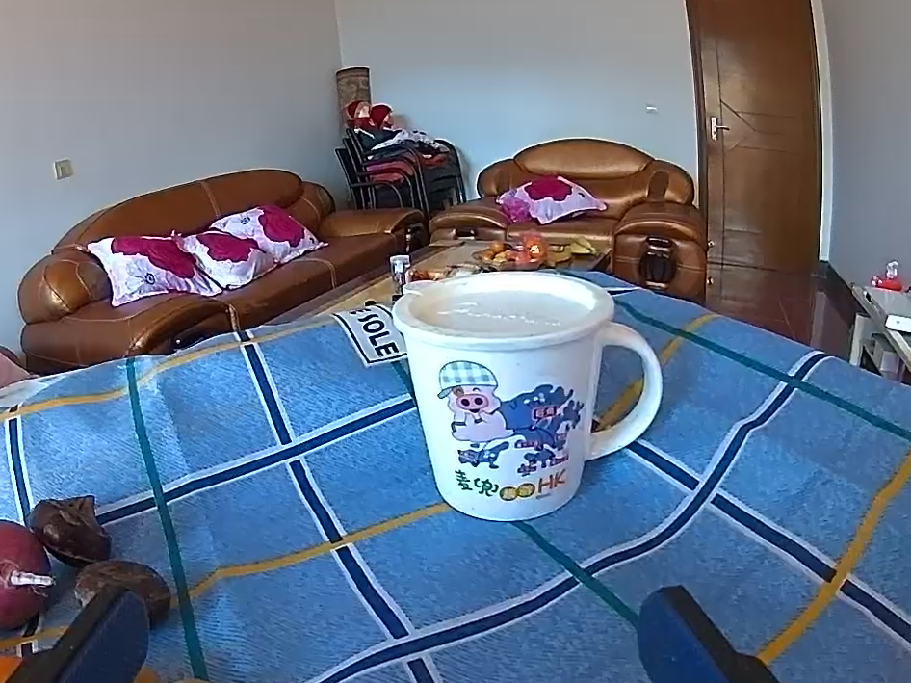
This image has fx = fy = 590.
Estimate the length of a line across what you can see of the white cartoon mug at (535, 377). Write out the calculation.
Physical size ≈ 11.8 cm
Edges: (509, 273), (567, 500)
Apparent size = √((567 − 509)² + (500 − 273)²) = 234 px
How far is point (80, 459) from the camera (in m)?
0.301
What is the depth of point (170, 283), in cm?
222.0
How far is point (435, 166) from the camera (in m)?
3.730
